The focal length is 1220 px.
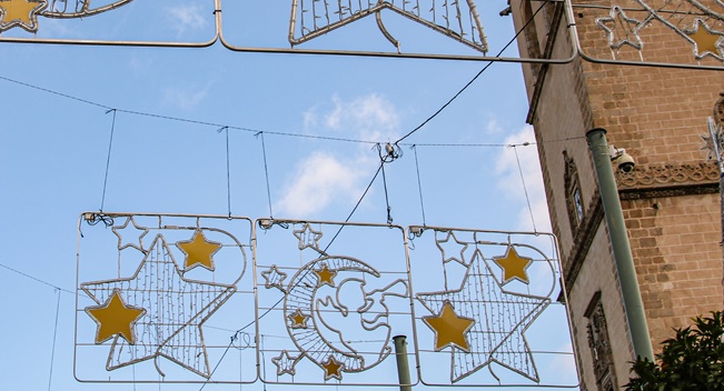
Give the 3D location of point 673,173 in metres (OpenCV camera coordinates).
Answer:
(6.38, -0.45, 25.40)

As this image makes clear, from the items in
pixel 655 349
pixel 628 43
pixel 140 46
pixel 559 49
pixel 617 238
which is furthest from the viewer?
pixel 559 49

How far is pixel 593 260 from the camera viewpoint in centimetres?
2720

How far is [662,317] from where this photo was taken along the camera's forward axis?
2404cm

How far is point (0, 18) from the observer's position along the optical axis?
28.0 ft

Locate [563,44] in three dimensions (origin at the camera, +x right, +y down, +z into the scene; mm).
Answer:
(4584, -3444, 28041)

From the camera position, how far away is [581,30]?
86.4ft

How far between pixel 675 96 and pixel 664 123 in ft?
2.62

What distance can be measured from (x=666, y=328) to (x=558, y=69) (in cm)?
787

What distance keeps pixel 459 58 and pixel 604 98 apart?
57.6ft

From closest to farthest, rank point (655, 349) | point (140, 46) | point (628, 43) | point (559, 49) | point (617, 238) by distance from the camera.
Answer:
point (140, 46) < point (628, 43) < point (617, 238) < point (655, 349) < point (559, 49)

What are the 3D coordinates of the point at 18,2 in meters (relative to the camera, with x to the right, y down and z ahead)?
(-2.47, -1.39, 8.59)

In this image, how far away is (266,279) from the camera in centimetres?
1266

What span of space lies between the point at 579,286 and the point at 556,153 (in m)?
3.43

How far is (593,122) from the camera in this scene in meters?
26.0

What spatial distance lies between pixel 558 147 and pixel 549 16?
3.18 m

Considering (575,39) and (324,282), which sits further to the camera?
(324,282)

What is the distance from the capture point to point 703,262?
24672 millimetres

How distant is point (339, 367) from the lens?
12213 mm

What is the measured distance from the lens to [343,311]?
1260cm

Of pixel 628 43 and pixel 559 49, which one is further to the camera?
pixel 559 49

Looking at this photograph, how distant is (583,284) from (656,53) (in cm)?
581

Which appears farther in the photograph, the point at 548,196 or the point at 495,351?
the point at 548,196
